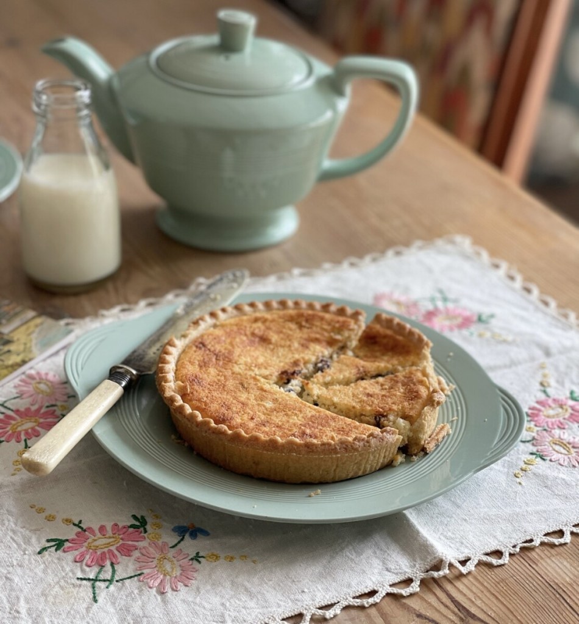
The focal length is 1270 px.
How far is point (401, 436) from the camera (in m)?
0.718
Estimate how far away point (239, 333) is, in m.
0.788
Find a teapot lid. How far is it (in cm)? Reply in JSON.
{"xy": [231, 60], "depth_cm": 92.0}
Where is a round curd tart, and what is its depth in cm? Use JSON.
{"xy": [301, 389], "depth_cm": 75.2}
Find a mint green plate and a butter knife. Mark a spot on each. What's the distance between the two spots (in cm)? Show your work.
Mint green plate: pixel (286, 501), depth ≈ 68.6 cm
Butter knife: pixel (127, 373), depth ≈ 75.1 cm
Offset in the image plane ≈ 11.5 cm
Depth offset = 75.1 - 68.6 = 6.5 cm
Total distance = √(offset in the image plane² + depth offset²) = √(11.5² + 6.5²) = 13.2 cm
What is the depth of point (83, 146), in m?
0.875
